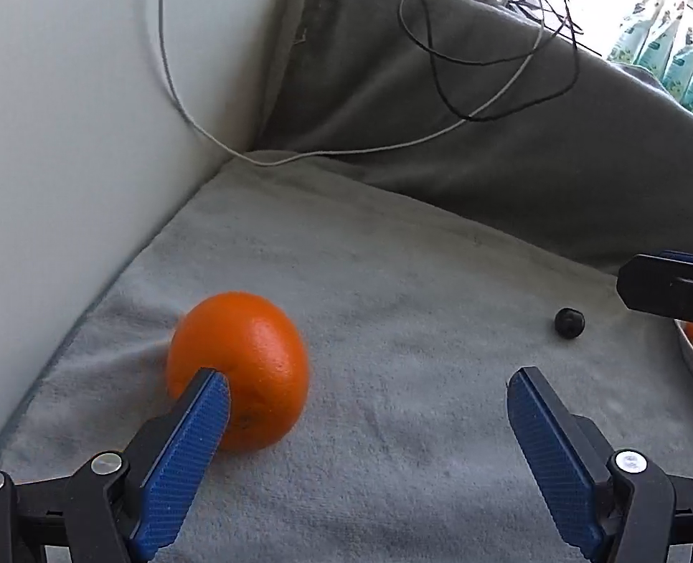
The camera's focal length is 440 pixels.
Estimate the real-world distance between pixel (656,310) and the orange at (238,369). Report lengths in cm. 14.9 cm
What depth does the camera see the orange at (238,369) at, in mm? 159 mm
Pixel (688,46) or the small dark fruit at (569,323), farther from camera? Pixel (688,46)
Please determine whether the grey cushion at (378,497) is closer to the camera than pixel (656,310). No
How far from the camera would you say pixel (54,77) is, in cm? 13.0 cm
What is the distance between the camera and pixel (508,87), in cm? 35.5 cm
